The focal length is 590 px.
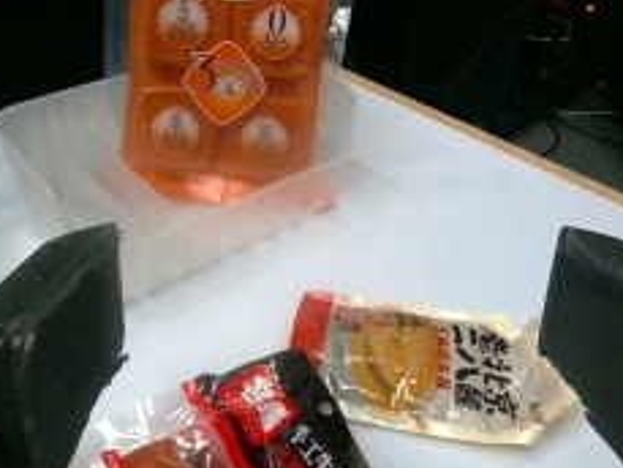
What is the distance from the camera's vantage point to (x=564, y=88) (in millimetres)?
1994

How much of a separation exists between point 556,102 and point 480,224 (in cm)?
173.2

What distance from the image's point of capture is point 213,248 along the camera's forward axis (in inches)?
15.89

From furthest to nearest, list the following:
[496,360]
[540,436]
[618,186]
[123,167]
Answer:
[618,186] > [123,167] > [496,360] > [540,436]

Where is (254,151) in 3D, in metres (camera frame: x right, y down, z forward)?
(-0.045, -0.065, 0.460)

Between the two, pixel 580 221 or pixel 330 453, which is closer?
pixel 330 453

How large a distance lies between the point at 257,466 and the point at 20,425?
232 mm

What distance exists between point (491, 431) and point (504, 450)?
0.46 inches

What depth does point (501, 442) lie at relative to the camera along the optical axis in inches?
12.12

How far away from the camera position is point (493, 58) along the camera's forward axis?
165.9 cm

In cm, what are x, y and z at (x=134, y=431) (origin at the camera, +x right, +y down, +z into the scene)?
(-9.2, 10.2, 30.0)

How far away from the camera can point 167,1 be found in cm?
41.8

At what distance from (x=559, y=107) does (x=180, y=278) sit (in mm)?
1944

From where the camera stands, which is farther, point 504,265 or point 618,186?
point 618,186

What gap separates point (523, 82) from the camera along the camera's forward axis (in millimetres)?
1818

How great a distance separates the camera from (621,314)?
8.2 cm

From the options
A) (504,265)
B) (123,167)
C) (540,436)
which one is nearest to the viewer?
(540,436)

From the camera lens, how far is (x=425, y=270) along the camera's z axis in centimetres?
42.5

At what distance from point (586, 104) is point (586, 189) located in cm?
175.8

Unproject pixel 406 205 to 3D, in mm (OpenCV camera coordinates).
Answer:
(76, -23, 486)

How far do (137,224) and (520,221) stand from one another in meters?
0.293

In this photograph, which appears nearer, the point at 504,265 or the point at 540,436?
the point at 540,436

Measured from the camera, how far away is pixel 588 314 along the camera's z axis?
8.9cm
